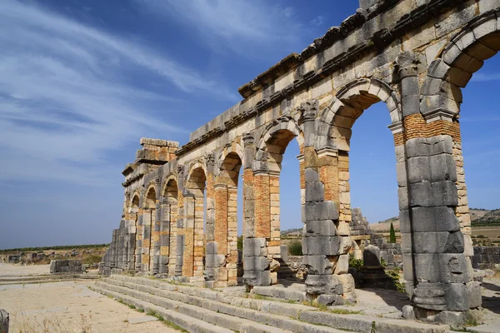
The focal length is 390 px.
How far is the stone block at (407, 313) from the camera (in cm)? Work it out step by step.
Edge pixels: (408, 304), (408, 319)
Physical size: about 23.9 cm
Apparent size = 319 - 304 = 15 px
Depth = focal length * physical size / apparent size = 390 * 23.9 / 15 = 621.4 cm
